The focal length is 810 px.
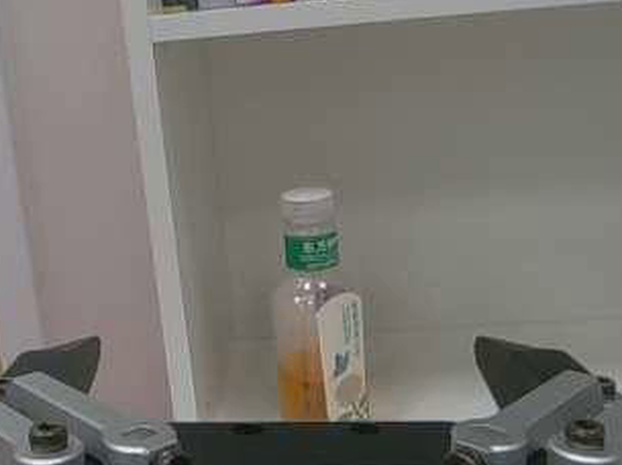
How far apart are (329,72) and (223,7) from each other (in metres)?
0.198

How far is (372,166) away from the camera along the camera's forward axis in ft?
2.646

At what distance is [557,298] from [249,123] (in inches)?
14.15

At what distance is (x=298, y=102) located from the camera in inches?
31.05

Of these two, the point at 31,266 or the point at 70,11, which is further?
the point at 31,266

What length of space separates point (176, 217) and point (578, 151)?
423 millimetres

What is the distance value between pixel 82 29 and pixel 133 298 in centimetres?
28.8

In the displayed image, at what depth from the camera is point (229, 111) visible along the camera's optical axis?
31.17 inches

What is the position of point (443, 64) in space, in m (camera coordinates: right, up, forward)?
(0.127, 0.163, 0.776)

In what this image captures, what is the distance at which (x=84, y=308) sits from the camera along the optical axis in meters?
0.862

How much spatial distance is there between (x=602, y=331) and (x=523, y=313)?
3.00 inches

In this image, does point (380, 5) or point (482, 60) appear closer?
point (380, 5)

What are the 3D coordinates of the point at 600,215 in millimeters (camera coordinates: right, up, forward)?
(284, 19, 817)

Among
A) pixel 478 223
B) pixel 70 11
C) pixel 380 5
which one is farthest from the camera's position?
pixel 478 223

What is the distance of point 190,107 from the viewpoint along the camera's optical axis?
672 millimetres

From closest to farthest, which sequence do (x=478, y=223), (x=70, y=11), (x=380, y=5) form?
(x=380, y=5), (x=70, y=11), (x=478, y=223)

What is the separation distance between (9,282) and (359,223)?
1.239ft

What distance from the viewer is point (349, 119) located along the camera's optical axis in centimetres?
79.3

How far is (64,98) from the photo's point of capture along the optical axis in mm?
794

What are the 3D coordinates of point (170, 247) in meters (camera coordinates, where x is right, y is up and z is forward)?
(-0.102, -0.011, 0.577)

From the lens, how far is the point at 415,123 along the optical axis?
0.793 meters

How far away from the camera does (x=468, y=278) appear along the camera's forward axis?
0.839 m

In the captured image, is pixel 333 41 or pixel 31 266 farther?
pixel 31 266
